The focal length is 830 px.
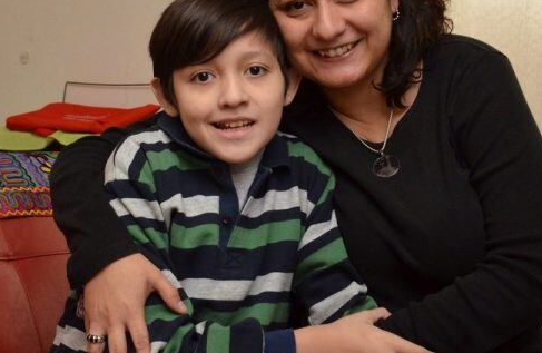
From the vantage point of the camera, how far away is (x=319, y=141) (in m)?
1.33

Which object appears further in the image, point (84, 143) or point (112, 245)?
point (84, 143)

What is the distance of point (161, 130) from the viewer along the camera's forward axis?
1210 mm

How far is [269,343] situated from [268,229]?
0.18 metres

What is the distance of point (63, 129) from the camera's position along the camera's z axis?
2563mm

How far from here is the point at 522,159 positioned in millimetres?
1194

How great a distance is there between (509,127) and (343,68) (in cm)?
26

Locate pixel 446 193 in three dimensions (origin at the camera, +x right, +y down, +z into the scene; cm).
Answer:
(26, 2, 123)

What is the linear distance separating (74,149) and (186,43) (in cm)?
26

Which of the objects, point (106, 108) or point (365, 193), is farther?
point (106, 108)

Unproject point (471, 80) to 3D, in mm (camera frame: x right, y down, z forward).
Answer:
(307, -147, 1268)

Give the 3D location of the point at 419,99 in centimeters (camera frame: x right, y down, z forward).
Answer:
(23, -12, 130)

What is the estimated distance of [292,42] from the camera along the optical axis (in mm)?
1272

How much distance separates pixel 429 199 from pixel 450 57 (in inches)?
9.9

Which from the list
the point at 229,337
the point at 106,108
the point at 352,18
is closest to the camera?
the point at 229,337

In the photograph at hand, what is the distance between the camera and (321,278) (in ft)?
3.94

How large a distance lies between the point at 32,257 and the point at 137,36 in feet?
5.81

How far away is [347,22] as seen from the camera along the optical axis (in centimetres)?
124

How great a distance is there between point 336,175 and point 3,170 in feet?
2.32

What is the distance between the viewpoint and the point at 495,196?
119cm

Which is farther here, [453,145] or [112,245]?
[453,145]

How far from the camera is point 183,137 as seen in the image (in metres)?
1.19

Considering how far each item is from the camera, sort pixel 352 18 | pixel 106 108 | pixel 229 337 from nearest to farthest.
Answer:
pixel 229 337 < pixel 352 18 < pixel 106 108
